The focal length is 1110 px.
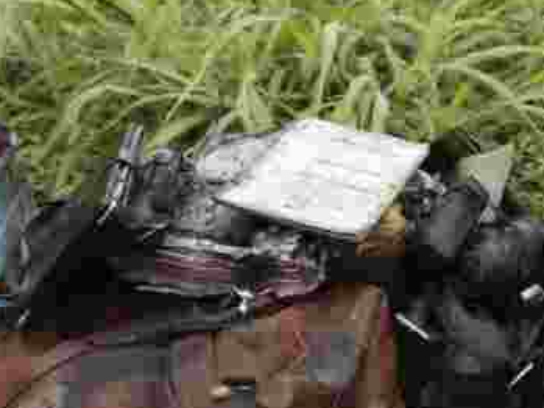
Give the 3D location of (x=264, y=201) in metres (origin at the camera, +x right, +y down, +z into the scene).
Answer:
(-0.01, 0.00, 1.73)

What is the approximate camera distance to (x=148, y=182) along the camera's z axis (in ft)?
5.77

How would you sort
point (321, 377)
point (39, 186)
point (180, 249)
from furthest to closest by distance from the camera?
point (39, 186) > point (180, 249) > point (321, 377)

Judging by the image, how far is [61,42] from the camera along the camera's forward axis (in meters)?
2.74

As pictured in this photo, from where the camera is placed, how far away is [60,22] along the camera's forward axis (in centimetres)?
280

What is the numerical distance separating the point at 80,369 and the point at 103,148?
1.00 metres

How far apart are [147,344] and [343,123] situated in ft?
2.87

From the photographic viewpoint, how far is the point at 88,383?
4.78 feet

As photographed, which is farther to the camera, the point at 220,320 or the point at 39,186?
the point at 39,186

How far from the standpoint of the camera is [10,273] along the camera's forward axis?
5.83 feet

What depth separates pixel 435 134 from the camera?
2.29 meters

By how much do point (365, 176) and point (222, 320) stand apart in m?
0.41

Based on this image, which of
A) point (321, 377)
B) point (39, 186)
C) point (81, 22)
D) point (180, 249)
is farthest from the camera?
point (81, 22)

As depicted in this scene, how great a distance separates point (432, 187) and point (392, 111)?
1.62 ft

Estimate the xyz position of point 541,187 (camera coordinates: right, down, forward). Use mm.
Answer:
(542, -35, 2285)

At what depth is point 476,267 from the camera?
5.57 feet

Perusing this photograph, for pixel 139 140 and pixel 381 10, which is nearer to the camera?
pixel 139 140

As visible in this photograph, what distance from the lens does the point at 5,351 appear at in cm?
158

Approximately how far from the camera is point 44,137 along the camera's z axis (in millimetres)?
2558

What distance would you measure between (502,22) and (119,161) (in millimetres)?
1370

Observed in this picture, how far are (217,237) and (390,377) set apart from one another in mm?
350

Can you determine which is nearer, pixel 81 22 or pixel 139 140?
pixel 139 140

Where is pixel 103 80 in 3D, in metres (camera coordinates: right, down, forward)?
(-0.39, -0.29, 2.54)
